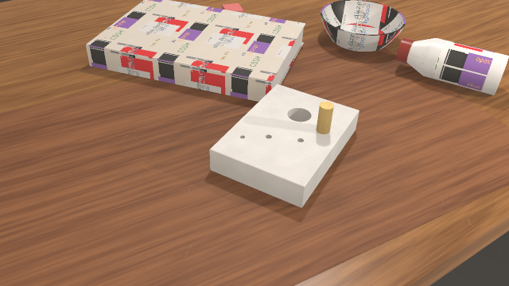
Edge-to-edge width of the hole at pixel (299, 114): 0.024 m
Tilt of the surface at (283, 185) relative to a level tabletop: 90°
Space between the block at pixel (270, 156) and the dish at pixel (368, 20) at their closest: 0.147 m
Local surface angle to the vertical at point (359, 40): 25°
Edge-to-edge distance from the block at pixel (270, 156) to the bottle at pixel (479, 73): 0.137 m
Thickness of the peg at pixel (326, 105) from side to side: 0.013 m
